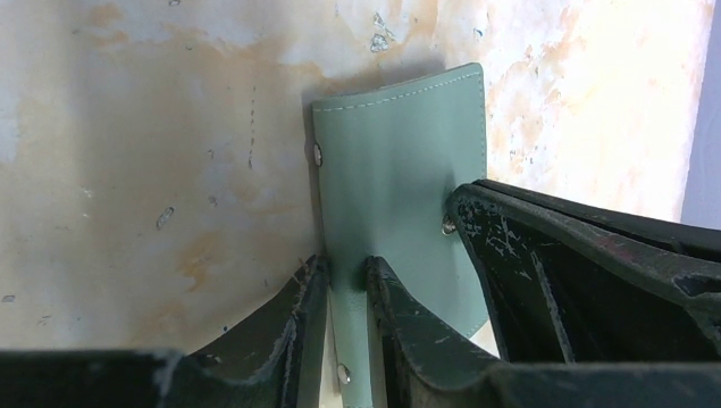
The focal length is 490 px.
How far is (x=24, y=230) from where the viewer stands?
0.310 ft

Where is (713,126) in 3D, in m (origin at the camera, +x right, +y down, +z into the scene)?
(0.358, -0.078, 0.506)

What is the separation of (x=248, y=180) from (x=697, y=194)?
0.562m

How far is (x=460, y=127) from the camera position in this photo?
0.560 feet

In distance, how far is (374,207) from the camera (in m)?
0.147

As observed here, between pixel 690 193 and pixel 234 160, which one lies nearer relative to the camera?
pixel 234 160

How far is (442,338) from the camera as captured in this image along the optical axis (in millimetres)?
86

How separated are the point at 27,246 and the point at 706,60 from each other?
57.0cm

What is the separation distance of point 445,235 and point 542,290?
0.044m

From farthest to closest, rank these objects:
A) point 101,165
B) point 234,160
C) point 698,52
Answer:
point 698,52, point 234,160, point 101,165

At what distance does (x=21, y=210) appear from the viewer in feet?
0.307

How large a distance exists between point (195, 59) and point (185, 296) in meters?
0.058

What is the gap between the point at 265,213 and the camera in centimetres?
13.6

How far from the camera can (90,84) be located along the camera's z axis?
3.89 inches

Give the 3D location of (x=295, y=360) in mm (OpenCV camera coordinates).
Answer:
(-10, 25, 77)

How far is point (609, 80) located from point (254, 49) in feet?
0.836

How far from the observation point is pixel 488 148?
8.51 inches

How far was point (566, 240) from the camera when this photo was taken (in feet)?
0.418

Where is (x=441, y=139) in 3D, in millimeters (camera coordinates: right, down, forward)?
(27, -21, 164)

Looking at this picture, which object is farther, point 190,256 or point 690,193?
point 690,193

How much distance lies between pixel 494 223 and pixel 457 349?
76mm

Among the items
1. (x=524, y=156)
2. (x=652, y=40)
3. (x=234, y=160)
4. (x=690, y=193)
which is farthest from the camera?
(x=690, y=193)

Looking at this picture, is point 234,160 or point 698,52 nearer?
point 234,160
